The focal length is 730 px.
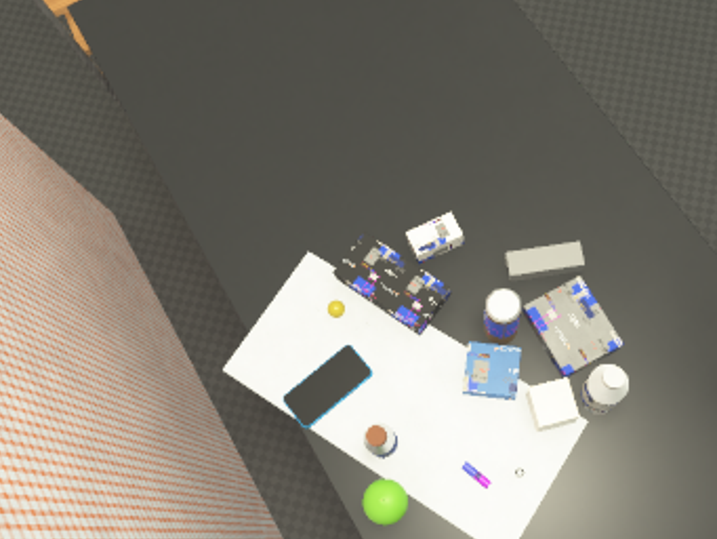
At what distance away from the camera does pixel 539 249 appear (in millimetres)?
1175

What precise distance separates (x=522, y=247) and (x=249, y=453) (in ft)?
3.22

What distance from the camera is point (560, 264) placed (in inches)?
45.68

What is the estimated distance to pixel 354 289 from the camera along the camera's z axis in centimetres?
121.6

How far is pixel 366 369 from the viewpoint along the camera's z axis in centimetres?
117.1

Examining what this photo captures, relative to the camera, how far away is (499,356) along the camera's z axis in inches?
44.12

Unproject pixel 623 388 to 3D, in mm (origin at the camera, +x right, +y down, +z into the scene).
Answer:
(376, 169, 993)

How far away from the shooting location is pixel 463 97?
133.0 cm

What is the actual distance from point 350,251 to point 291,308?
5.45 inches

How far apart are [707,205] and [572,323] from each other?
3.317 feet

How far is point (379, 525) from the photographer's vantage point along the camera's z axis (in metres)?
1.09

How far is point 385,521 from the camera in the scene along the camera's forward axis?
1045 mm

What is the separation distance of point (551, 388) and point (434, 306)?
22.9cm

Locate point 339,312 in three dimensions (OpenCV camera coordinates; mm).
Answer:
(-30, 72, 1196)
